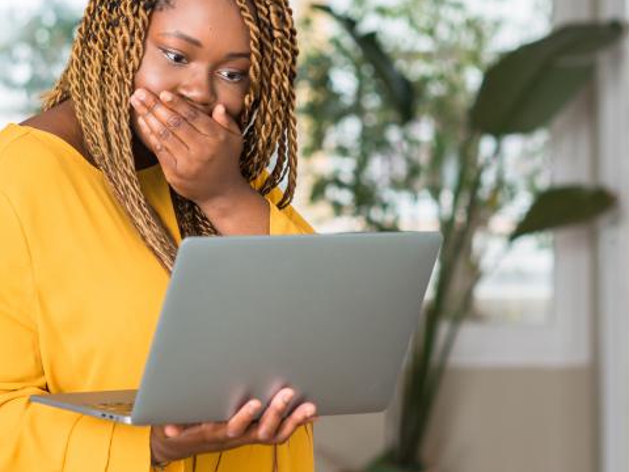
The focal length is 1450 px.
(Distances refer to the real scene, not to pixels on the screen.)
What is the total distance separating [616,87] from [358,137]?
0.92m

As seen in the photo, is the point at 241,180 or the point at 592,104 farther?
the point at 592,104

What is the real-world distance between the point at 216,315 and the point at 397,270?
187mm

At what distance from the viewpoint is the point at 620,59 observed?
193 inches

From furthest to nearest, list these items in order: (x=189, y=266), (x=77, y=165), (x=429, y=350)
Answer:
(x=429, y=350) > (x=77, y=165) > (x=189, y=266)

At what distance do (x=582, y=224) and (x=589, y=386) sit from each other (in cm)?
59

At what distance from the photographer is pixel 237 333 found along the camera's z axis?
1.28 metres

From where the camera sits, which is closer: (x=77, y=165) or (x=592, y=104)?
(x=77, y=165)

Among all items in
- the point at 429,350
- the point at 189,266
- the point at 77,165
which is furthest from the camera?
the point at 429,350

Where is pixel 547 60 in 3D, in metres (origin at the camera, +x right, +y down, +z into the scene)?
(0.75, -0.56, 4.64)

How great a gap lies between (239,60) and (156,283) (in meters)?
0.23

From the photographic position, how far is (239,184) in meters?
1.54

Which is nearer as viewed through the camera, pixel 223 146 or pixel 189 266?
pixel 189 266

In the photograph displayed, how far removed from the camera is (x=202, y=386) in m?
1.28

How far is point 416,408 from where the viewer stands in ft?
16.0

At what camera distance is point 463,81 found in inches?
205

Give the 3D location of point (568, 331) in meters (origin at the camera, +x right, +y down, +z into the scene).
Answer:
(0.92, 0.34, 5.23)

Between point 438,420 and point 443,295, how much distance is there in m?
0.60

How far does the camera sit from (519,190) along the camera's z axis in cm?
519

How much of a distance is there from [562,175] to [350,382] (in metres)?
3.96

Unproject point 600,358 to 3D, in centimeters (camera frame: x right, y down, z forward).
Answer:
(103, 44, 518)

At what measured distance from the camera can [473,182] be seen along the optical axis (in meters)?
4.80

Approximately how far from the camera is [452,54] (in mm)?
5207
